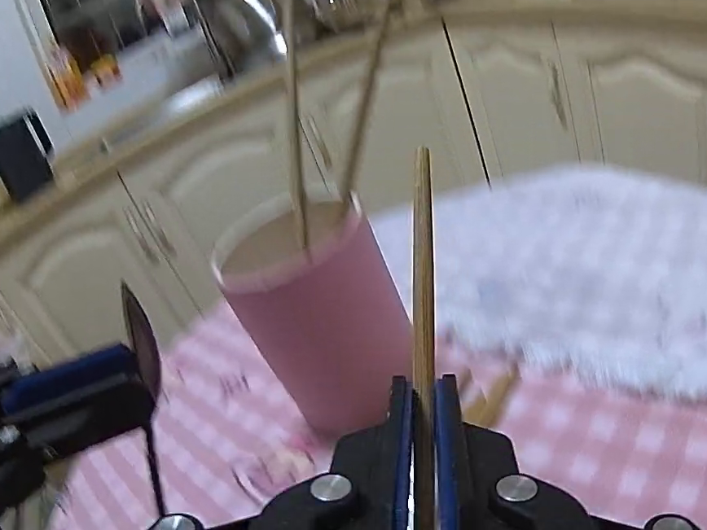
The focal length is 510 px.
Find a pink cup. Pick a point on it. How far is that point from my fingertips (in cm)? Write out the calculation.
Where the fingertips would meet: pixel (428, 403), depth ≈ 12.9 cm
Pink cup: pixel (331, 326), depth ≈ 22.7 cm
Forward = object depth − fingertip depth = 22.7 − 12.9 = 9.8 cm
Right of the fingertips ≈ -4.4 cm
Down from the fingertips ≈ -0.8 cm
Straight-line distance = √(forward² + right² + down²) = √(9.8² + (-4.4)² + (-0.8)²) = 10.8 cm
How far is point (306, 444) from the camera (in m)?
0.269
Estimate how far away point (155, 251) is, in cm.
106.4
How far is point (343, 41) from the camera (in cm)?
110.2
